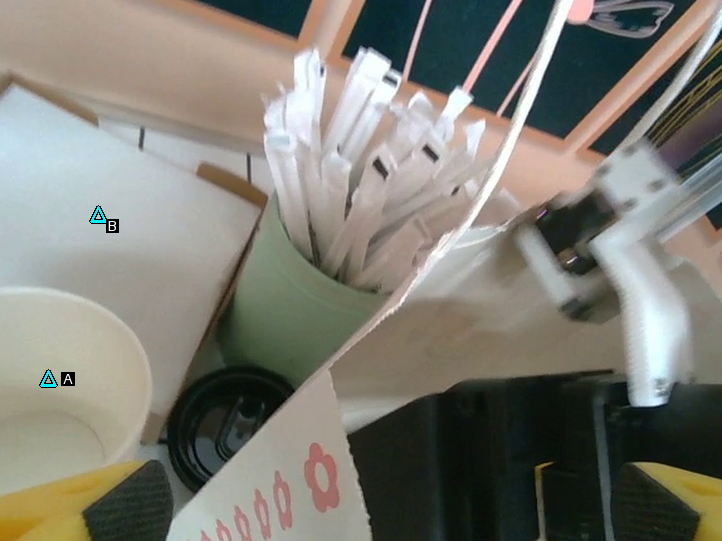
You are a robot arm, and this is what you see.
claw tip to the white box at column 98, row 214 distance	34.4cm
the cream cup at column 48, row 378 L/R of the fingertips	Left
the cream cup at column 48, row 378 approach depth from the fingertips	12.5cm
